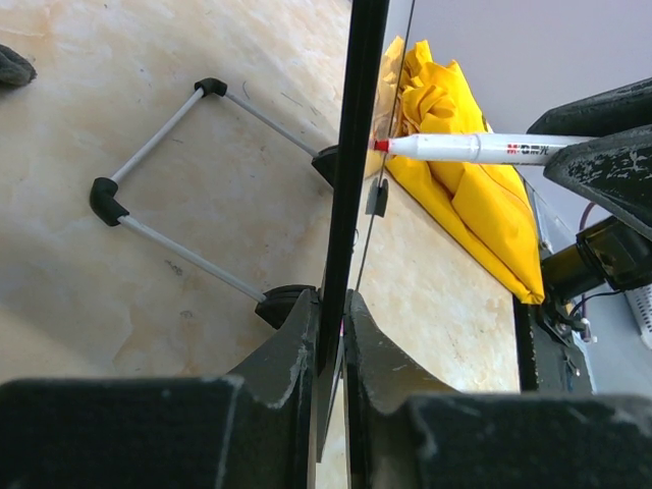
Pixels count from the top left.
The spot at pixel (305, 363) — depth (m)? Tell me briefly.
From the viewpoint of this photo, the spot at pixel (305, 363) is 0.096 metres away.
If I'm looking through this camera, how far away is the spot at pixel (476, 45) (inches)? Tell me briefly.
From the viewpoint of this photo, the spot at pixel (476, 45) is 28.3 inches away.
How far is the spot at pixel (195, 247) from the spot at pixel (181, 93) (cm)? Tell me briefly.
Between the spot at pixel (195, 247) and the spot at pixel (181, 93), the distance is 12.1 centimetres.
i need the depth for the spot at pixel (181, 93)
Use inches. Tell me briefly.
Relative to the camera, the spot at pixel (181, 93) sits at a depth of 11.7 inches.
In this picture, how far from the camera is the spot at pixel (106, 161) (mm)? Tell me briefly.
The spot at pixel (106, 161) lies at roughly 228 millimetres from the camera.
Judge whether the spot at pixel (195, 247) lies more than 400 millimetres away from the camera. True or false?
False
